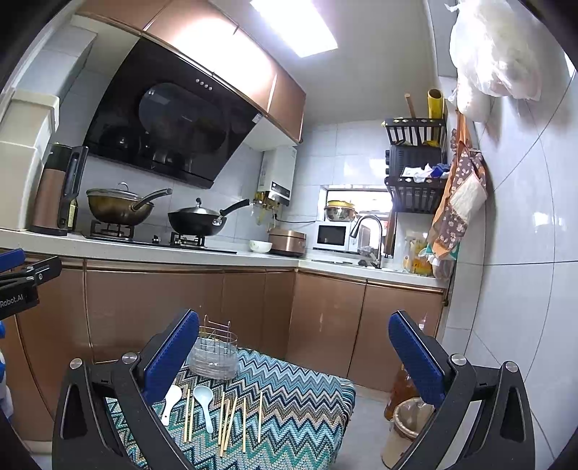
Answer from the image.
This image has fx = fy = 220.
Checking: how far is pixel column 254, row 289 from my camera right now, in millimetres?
about 1070mm
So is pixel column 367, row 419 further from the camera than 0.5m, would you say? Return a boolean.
true
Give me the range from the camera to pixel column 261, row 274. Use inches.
about 43.7in
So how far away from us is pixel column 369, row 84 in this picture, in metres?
about 1.332m
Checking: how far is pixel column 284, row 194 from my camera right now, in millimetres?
about 1952mm
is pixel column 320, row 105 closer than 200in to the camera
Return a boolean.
true
